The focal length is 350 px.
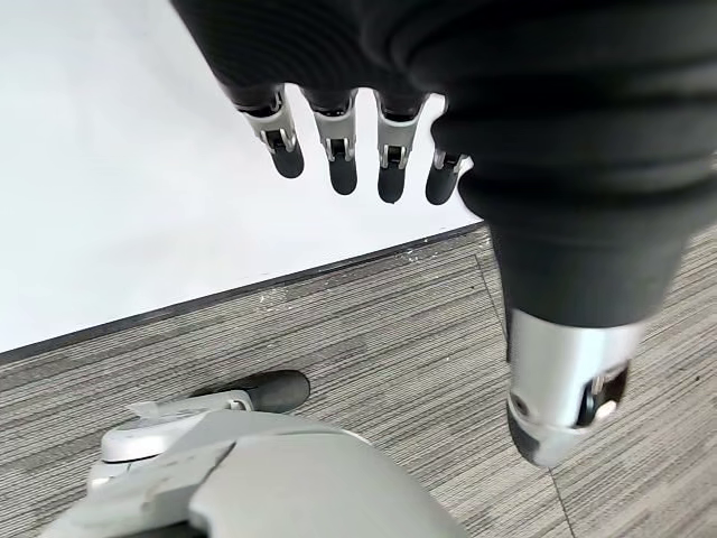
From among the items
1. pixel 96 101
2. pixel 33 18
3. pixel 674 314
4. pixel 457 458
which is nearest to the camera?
pixel 33 18

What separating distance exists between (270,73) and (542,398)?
0.09 meters

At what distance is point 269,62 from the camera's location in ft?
0.23

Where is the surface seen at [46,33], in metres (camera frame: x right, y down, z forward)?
(-0.213, -0.171, 0.232)

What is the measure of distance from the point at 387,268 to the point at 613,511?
0.68 m

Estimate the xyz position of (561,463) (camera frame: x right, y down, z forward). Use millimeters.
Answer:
(391, 348, 701)

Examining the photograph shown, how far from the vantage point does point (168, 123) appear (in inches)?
11.61

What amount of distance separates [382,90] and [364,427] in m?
0.61

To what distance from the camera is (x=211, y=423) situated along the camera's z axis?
12.9cm

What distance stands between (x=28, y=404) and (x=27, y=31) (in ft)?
1.59

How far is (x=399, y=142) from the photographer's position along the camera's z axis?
6.40 inches

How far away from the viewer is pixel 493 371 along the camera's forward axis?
69.6cm

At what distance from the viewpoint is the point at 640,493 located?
74.0 cm

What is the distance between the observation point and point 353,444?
0.10 meters

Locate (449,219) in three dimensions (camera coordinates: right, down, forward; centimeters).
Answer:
(13.1, -10.9, 54.6)

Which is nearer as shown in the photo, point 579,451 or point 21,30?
point 21,30

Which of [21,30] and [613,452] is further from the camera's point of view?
[613,452]

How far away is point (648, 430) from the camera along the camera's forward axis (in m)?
0.77

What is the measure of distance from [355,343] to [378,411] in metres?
0.13

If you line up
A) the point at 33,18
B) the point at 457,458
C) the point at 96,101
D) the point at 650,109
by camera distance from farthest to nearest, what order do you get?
the point at 457,458, the point at 96,101, the point at 33,18, the point at 650,109

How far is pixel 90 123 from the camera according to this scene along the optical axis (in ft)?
0.90

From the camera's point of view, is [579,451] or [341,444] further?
[579,451]

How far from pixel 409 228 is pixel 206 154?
286mm
